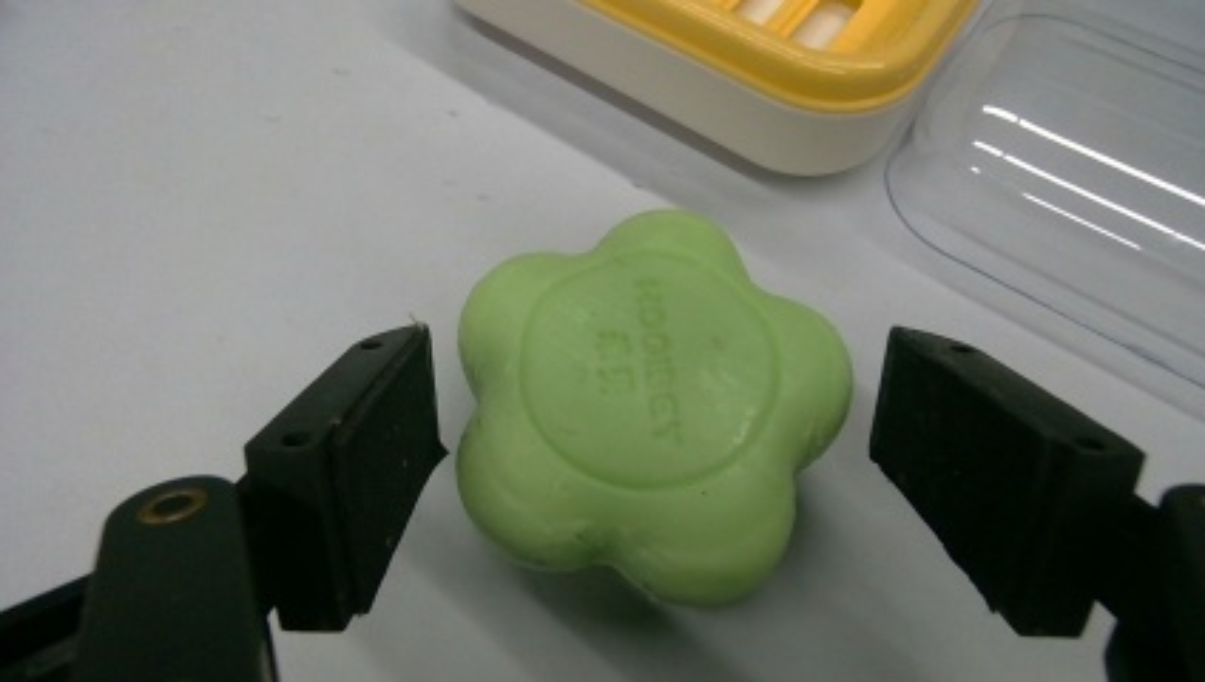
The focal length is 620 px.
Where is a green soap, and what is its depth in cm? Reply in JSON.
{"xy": [657, 376], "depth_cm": 9.1}
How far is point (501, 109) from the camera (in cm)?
16.3
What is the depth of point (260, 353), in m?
0.133
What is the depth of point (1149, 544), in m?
0.062
